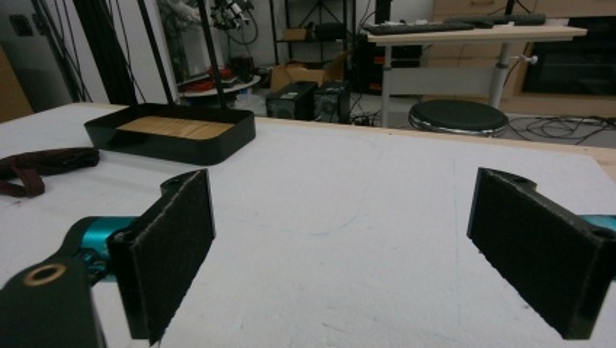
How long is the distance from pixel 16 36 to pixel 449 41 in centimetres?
198.7

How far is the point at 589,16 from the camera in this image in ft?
6.149

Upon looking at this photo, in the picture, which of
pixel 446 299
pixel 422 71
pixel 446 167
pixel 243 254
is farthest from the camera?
pixel 422 71

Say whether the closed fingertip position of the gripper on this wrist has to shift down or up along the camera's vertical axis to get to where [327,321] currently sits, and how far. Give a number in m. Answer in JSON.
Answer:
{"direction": "down", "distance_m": 0.071}

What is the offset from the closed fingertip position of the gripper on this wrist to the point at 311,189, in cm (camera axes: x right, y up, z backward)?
(-0.5, -0.7, -16.8)

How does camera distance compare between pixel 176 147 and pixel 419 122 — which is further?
pixel 419 122

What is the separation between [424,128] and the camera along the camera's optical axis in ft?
3.456

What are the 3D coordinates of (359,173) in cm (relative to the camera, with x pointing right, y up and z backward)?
(4.9, 0.0, -30.2)

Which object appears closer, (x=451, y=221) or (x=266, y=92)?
(x=451, y=221)

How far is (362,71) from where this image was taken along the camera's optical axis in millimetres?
2773

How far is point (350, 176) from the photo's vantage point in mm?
297

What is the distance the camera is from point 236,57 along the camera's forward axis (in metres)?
2.976

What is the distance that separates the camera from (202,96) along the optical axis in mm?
2420

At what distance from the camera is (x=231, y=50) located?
322.0cm

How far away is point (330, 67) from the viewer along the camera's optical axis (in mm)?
2545

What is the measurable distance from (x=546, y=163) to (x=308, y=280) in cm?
26.4

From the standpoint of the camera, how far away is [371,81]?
2.786m

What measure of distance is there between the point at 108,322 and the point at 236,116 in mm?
279

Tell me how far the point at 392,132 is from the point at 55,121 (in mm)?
522

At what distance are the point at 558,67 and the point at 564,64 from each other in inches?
1.30

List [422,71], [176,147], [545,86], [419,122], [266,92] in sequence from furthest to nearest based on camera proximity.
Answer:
[266,92]
[545,86]
[422,71]
[419,122]
[176,147]

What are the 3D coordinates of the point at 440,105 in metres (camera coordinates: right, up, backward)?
(0.498, 0.256, -1.177)

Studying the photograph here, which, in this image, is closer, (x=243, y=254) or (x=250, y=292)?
(x=250, y=292)

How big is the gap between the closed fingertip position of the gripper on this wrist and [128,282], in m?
0.069

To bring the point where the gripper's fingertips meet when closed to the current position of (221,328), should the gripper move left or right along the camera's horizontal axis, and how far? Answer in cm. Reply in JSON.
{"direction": "left", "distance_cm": 5.4}

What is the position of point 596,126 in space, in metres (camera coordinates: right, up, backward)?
(1.855, 0.300, -2.015)

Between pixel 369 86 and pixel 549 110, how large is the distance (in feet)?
4.409
